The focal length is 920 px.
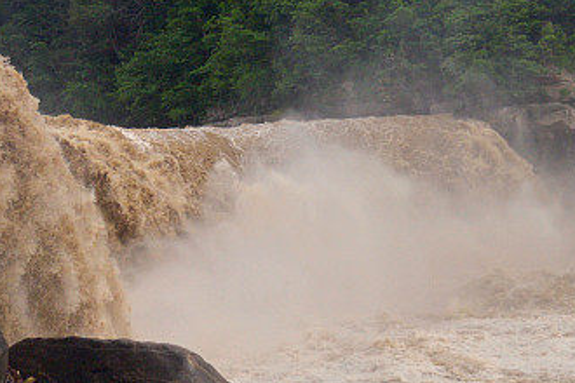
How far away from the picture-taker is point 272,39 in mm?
23743

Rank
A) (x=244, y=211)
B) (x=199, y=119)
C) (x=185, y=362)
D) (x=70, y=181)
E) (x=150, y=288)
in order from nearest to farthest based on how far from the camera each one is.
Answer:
(x=185, y=362) → (x=70, y=181) → (x=150, y=288) → (x=244, y=211) → (x=199, y=119)

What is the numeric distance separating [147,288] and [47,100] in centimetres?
1827

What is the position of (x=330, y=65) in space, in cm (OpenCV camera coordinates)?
(104, -305, 2209)

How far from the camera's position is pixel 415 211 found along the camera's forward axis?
15008 millimetres

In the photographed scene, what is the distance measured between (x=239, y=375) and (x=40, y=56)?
21.2m

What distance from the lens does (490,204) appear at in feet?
53.2

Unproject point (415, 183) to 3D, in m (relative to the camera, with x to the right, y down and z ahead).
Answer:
(2.15, -0.13, 15.26)

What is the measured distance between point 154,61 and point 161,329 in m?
17.4

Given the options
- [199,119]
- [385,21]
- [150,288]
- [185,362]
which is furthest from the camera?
[199,119]

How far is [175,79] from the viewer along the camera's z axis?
26443 mm

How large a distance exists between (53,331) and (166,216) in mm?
3253

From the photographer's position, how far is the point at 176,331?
380 inches

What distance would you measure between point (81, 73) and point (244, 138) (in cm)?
1542

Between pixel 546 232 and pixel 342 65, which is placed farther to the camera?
pixel 342 65

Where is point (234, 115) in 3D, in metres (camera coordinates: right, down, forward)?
(-1.37, -1.98, 24.04)

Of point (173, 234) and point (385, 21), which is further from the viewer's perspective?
point (385, 21)

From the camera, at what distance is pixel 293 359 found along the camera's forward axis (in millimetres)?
8768

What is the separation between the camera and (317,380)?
788cm

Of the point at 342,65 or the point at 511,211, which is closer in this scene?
the point at 511,211

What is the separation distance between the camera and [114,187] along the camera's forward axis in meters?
9.74

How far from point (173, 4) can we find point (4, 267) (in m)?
20.7

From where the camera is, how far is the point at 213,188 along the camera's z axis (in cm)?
1180
